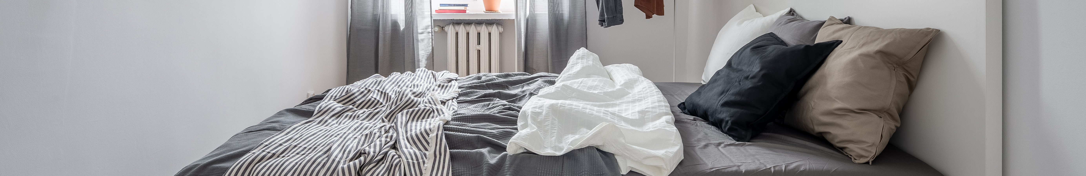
**For this image, determine the depth of the beige pillow at pixel 860,86. In m, please.**
1.41 m.

**Estimate how far from the lens the gray pillow at pixel 798,28 is. In m, please.**
1.98 m.

**Say how much deeper the spot at 123,67 sits than the spot at 859,89. In m, please.**
0.54 m.

**how far is it the beige pillow at pixel 860,86 to the gray pillow at pixel 798,28
In m, please.**
0.61 m.

**How far is the dark navy pillow at pixel 756,85 from where the picture was taken? In m, please.**
1.57 m.

**Let me know the depth of the spot at 3,96. In m, please.**
1.54 m.

**From where this photo was taken, how far away is the spot at 14,78? In m, please.**
1.57 m.

